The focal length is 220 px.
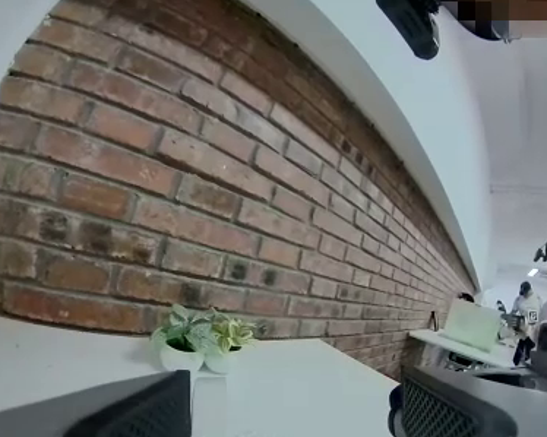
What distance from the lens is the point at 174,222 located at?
1.195 ft

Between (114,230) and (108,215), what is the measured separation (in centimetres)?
2.4

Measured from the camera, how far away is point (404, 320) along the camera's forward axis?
0.942 meters

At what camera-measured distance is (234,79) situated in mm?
429

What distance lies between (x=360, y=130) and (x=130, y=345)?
784mm

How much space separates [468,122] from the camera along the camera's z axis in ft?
3.740

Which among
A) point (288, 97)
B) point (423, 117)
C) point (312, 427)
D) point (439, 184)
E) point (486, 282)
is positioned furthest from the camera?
point (486, 282)

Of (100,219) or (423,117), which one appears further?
(423,117)

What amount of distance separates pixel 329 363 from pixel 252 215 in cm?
36.1

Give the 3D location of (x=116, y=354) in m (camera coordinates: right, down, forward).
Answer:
(-0.229, 0.179, 0.242)

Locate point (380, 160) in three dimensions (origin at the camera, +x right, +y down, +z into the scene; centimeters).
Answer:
(37.3, -21.9, 73.8)

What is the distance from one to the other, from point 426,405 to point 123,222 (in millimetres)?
398

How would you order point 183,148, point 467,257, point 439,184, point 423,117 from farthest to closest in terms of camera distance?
point 467,257
point 439,184
point 423,117
point 183,148

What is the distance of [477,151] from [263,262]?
198.3 centimetres

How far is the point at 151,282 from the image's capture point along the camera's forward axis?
336 mm

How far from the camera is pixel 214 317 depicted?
0.294 meters

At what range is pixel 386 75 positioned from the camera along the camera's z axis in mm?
485

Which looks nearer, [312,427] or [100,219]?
[312,427]

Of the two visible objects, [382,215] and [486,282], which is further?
[486,282]

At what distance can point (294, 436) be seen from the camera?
17.2 centimetres

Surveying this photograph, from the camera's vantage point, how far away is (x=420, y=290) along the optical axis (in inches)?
41.75

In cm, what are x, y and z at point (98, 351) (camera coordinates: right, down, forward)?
(-25.2, 17.1, 23.3)

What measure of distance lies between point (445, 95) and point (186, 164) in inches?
42.88
